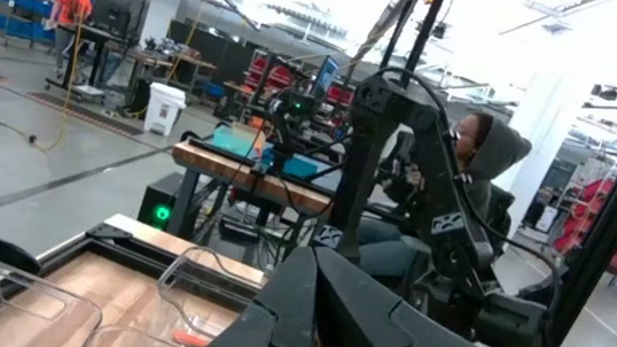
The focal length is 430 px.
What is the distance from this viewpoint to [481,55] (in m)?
5.306

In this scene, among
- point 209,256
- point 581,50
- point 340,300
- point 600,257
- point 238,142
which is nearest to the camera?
point 340,300

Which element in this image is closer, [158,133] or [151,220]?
[151,220]

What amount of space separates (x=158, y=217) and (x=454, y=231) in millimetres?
1937

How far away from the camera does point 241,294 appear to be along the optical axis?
2.393ft

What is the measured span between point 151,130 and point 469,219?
544.3 cm

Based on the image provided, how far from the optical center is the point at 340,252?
0.669 m

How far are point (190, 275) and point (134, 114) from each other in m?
5.560

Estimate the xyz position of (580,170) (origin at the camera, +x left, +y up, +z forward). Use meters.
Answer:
(-3.274, 0.024, 5.479)

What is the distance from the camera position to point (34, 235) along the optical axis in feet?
7.658

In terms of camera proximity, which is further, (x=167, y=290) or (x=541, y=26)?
(x=541, y=26)

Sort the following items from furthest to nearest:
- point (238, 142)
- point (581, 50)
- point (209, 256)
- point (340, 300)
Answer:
1. point (581, 50)
2. point (238, 142)
3. point (209, 256)
4. point (340, 300)

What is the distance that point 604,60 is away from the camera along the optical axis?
478.0 cm

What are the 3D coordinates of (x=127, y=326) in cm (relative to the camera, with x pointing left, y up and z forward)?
(23.9, -20.2, 54.7)

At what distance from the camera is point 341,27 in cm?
534.9

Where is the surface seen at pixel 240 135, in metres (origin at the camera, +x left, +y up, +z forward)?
(0.351, 0.188, 2.191)

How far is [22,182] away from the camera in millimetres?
2890

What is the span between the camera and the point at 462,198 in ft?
1.900

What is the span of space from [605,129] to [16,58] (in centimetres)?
762.5

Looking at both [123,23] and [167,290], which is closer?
[167,290]

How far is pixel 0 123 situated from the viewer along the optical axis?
3.828m

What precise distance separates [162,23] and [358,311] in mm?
6220

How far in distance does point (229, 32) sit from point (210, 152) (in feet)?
13.624
